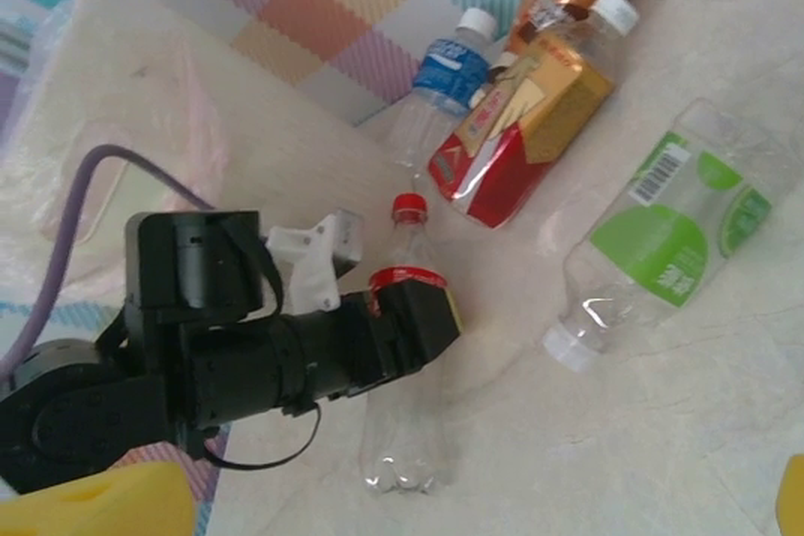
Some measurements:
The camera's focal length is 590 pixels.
Sharing only one half of the picture, right or left, which half would mostly leave out the bin at [122, 114]?
=> Right.
In a sideways sweep starting at the far right edge of the camera view, does the gripper line up with the red-labelled bottle at [398, 422] after or before its current spot?
=> After.
